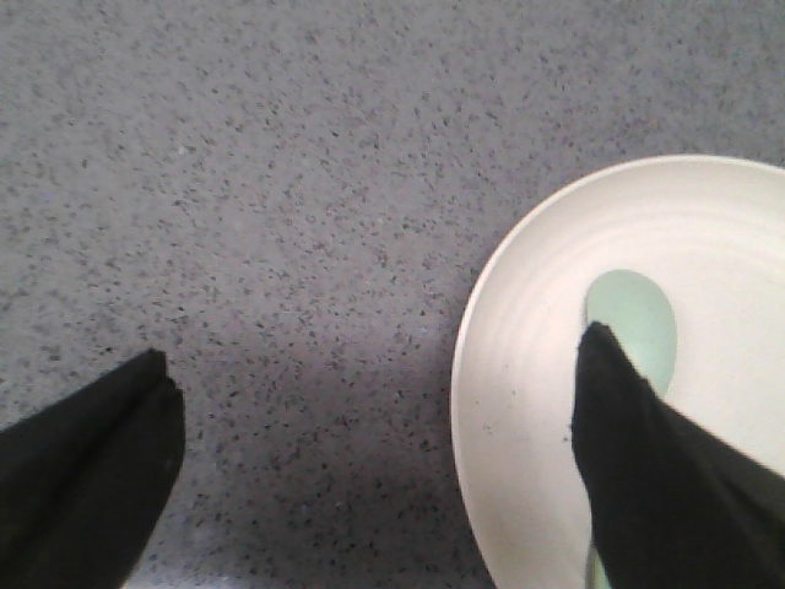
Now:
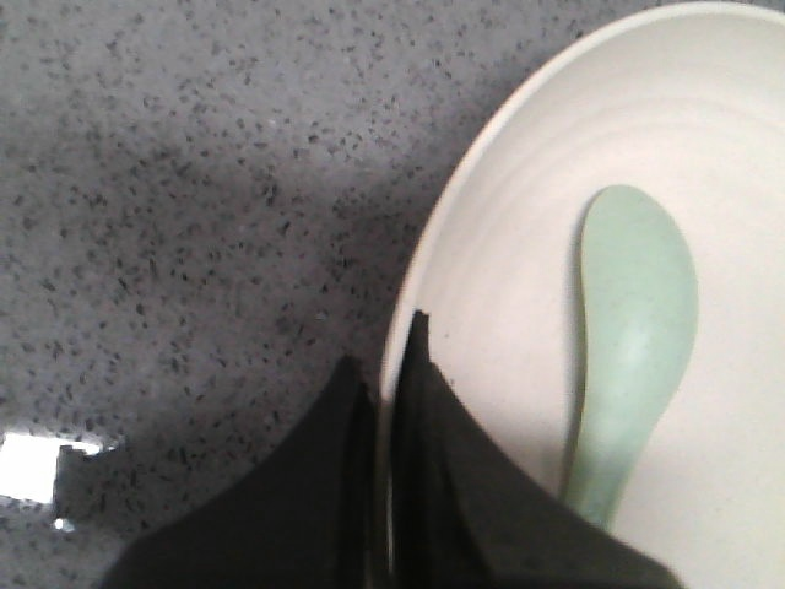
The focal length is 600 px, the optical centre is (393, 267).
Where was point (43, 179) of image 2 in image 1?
[254, 266]
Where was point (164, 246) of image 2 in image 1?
[324, 295]
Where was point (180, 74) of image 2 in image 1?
[324, 198]
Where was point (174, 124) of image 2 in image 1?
[323, 226]
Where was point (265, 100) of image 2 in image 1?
[374, 205]
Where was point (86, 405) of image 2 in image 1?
[288, 392]
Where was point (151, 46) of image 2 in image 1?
[306, 186]
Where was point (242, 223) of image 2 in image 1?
[368, 278]
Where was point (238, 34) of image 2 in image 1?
[354, 172]
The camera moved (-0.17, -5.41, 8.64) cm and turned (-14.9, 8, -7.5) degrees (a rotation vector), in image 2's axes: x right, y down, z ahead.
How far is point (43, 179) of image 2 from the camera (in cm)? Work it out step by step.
In image 1: (254, 266)
Lens distortion: small
With the camera's turn undone = (254, 266) rotated by (14.9, -8, 7.5) degrees = (167, 77)
Disparity in x = 167 − 43 = 124 px
Pixels from centre = 167 − 393 = -226 px
Depth = (focal length × move right − pixels from centre × move ahead) ÷ disparity = (600 × (-0.17) − (-226) × 8.64) ÷ 124 = (-102 − (-1952.64)) ÷ 124 = 1850.64 ÷ 124 = 14.9 cm
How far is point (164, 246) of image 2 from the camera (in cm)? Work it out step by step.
In image 1: (324, 295)
Lens distortion: small
With the camera's turn undone = (324, 295) rotated by (14.9, -8, 7.5) degrees = (241, 120)
Disparity in y = 120 − 246 = -126 px
Pixels from centre = 120 − 267 = -147 px
Depth = (focal length × move down − pixels from centre × move ahead) ÷ disparity = (600 × (-5.41) − (-147) × 8.64) ÷ (-126) = (-3246 − (-1270.08)) ÷ (-126) = -1975.92 ÷ (-126) = 15.7 cm
